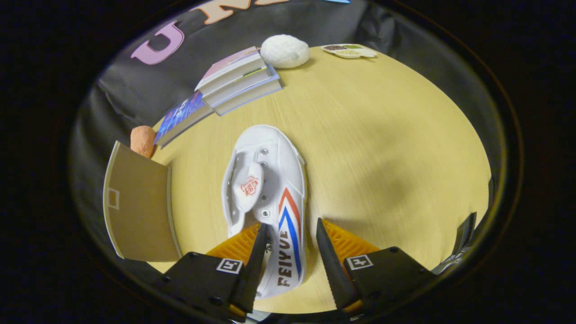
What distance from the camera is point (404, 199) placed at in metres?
0.146

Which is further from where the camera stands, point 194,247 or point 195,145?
point 195,145

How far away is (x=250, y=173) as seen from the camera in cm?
14.0

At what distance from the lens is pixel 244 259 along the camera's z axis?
0.076 metres

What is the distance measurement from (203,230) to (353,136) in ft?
0.995

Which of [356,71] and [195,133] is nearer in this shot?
[356,71]

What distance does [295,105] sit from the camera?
0.247 metres

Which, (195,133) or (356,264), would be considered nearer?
(356,264)

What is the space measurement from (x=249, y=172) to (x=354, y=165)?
130 mm

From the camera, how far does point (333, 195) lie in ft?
0.573

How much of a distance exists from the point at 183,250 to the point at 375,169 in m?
0.394

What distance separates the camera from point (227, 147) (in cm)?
25.2

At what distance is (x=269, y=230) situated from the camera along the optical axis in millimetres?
131

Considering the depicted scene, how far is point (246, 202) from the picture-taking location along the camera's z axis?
12.8 centimetres

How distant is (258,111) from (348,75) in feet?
0.735

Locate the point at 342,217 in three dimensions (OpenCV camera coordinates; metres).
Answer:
(0.061, 0.069, 0.161)

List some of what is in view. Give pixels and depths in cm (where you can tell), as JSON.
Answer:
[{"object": "orange ball", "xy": [142, 140]}, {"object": "white shoe", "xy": [270, 197], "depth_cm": 14.1}, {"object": "desk", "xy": [382, 148], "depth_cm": 17.9}, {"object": "white ball", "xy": [285, 51]}, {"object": "small dish", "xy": [350, 51]}]

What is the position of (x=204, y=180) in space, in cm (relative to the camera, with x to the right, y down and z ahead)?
(-16.3, 2.7, 24.0)
